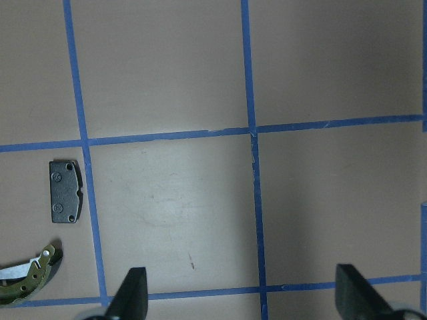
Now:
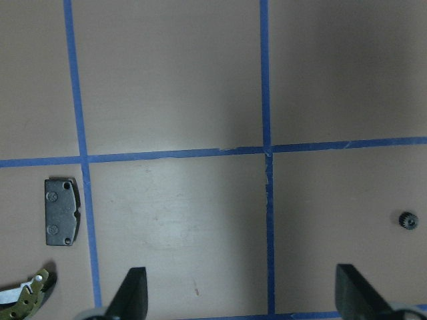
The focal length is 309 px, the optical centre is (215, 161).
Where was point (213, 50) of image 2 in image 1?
[200, 39]
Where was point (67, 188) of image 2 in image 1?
[70, 169]
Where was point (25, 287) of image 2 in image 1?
[34, 262]
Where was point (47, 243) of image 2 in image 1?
[53, 221]
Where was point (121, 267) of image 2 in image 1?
[121, 242]
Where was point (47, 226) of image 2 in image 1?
[52, 204]
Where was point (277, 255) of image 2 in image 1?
[265, 228]
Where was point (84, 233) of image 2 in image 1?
[86, 211]
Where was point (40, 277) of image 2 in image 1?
[47, 252]
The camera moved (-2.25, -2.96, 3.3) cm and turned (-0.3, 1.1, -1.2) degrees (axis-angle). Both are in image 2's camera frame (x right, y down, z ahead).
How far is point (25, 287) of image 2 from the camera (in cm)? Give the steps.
Same point in image 1: (34, 262)
Lens distortion: small
With the camera's turn undone = (34, 262) rotated by (0.3, -1.1, 1.2) degrees = (24, 257)
Shift in y = 257 - 287 = -30 px
Pixels from centre = 257 - 161 = 96 px
Depth = (focal length · move down - pixels from centre · move ahead) / shift = (309 · (-2.96) - 96 · 3.3) / (-30) = (-914.64 - 316.8) / (-30) = -1231.44 / (-30) = 41.0 cm
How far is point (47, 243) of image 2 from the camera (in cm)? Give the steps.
Same point in image 1: (53, 221)
Lens distortion: small
With the camera's turn undone = (53, 221) rotated by (0.3, -1.1, 1.2) degrees = (44, 216)
Shift in y = 216 - 243 = -27 px
Pixels from centre = 216 - 161 = 55 px
Depth = (focal length · move down - pixels from centre · move ahead) / shift = (309 · (-2.96) - 55 · 3.3) / (-27) = (-914.64 - 181.5) / (-27) = -1096.14 / (-27) = 40.6 cm
